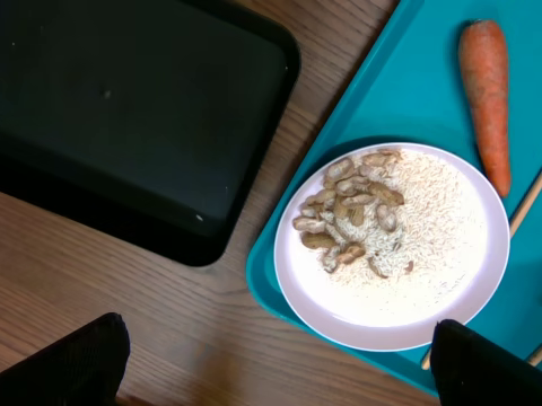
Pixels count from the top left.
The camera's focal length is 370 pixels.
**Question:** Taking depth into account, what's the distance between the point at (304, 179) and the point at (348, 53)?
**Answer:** 9.9cm

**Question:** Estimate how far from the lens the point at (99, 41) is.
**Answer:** 27.5cm

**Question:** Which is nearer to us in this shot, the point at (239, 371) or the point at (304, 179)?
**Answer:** the point at (304, 179)

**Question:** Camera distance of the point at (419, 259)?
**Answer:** 29.8cm

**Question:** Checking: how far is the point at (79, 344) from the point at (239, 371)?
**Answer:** 32.9cm

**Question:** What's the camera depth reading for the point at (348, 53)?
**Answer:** 26.7cm

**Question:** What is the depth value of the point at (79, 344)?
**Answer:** 7.5cm

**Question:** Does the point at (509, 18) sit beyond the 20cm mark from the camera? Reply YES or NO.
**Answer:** YES

